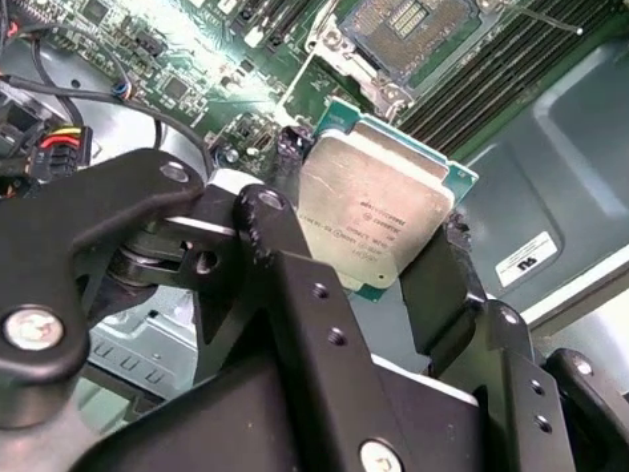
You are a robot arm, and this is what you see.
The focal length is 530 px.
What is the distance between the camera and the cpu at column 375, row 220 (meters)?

Approx. 0.146 meters.

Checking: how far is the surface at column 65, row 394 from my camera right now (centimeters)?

Approx. 6.3 centimeters.

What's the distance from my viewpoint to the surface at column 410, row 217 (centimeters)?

Approx. 14.5 centimeters.

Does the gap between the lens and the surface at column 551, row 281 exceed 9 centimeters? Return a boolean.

True

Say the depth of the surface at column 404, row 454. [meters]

Approx. 0.066 meters.

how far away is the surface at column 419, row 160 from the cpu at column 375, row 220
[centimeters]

Approx. 2.0 centimeters.

